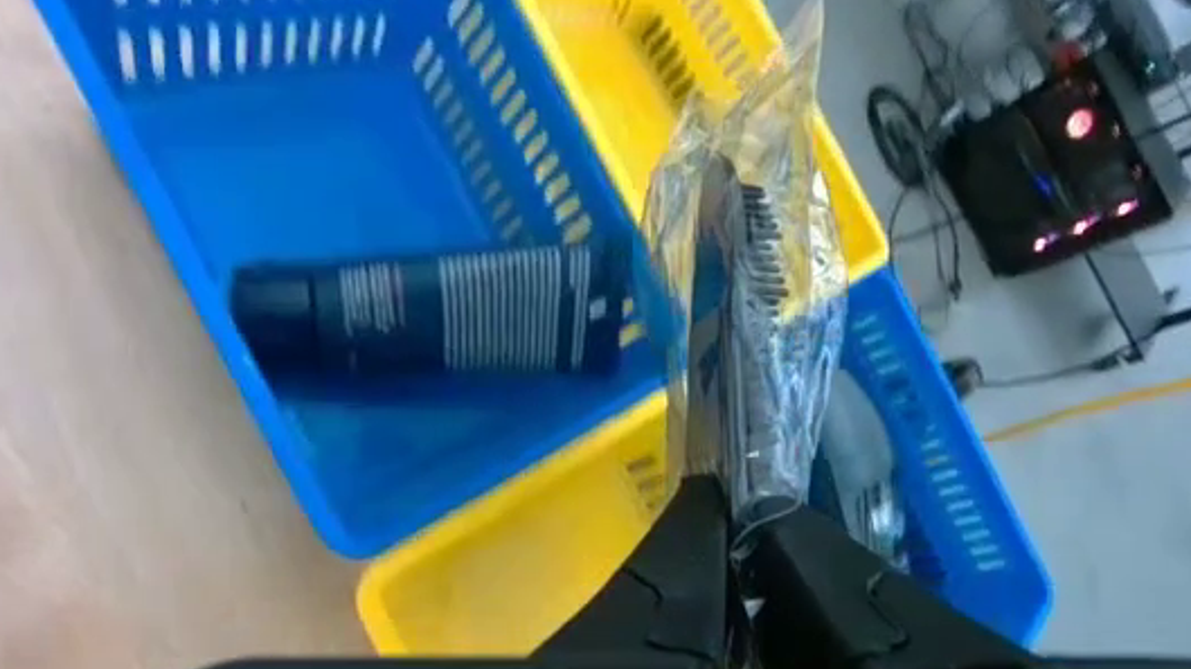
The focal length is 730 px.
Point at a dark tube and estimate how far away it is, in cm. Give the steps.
Pixel: (431, 318)
Edge pixels: (428, 256), (430, 373)
Size in the image = √((430 - 428)² + (373 - 256)²) = 117 px
Real size ≈ 3.1 cm
Depth = focal length × real size / size in the image = 730 × 3.1 / 117 = 19.3 cm
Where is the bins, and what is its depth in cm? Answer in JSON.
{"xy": [471, 176], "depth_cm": 24.1}
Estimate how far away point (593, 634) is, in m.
0.061
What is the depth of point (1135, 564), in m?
2.142
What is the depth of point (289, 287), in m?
0.178
